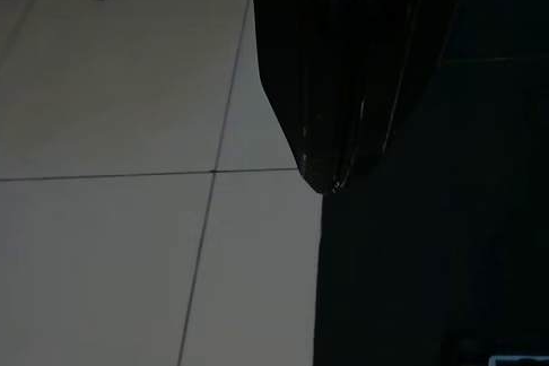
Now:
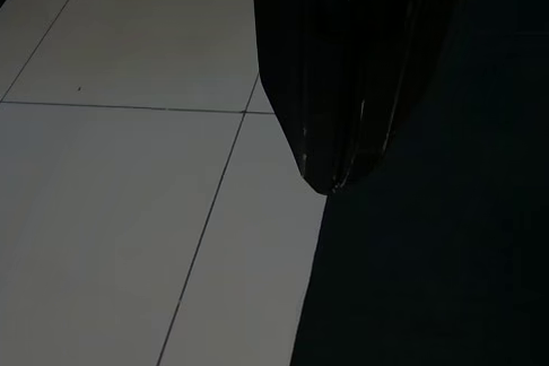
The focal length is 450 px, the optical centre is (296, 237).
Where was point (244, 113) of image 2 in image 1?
[214, 172]
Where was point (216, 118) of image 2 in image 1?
[184, 182]
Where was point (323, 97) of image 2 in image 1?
on the gripper
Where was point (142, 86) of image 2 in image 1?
[98, 152]
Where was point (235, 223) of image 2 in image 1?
[221, 303]
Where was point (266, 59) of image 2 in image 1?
on the gripper
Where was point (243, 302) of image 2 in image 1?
out of view
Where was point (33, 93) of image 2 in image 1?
out of view
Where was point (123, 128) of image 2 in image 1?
[82, 202]
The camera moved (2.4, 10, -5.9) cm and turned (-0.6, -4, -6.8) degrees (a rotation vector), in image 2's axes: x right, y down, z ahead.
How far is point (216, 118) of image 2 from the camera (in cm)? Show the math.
Same point in image 1: (184, 182)
Lens distortion: small
Corrected for the turn = (184, 182) rotated by (0.6, 4, 6.8) degrees = (224, 167)
Shift in y = 167 - 118 = 49 px
Pixels from centre = 167 - 237 = -70 px
Depth = (focal length · move down - pixels from centre · move ahead) / shift = (450 · 10 - (-70) · (-5.9)) / 49 = (4500 - 413) / 49 = 4087 / 49 = 83.4 cm
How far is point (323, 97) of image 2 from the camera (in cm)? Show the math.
Same point in image 1: it moves with the camera, so can't triangulate
Estimated depth ≈ 7.4 cm
